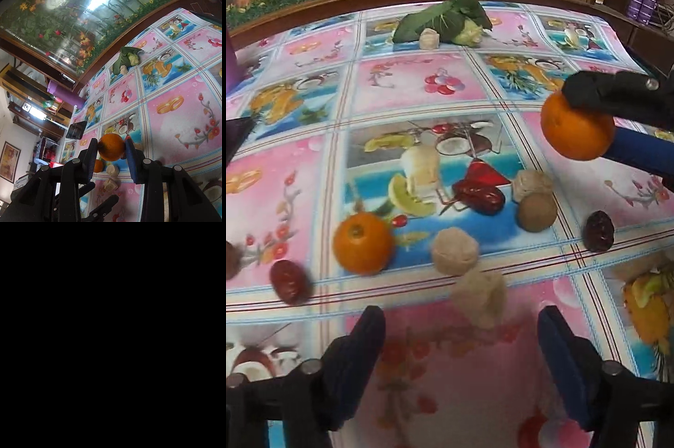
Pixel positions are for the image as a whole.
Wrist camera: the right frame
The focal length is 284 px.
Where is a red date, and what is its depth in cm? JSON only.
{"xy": [290, 281], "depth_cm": 12.4}
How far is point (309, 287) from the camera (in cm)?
13.7
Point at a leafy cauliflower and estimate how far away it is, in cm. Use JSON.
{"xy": [445, 23], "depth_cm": 29.3}
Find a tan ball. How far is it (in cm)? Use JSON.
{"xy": [537, 212], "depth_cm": 15.3}
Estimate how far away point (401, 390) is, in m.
0.114
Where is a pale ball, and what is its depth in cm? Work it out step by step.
Position in the image: (454, 251)
Edge pixels: (455, 227), (455, 277)
Size in pixels = 277 - 227 = 50 px
Physical size ≈ 2.5 cm
Distance from the camera = focal length · physical size / size in pixels = 284 · 2.5 / 50 = 14.2 cm
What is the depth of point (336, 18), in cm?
34.6
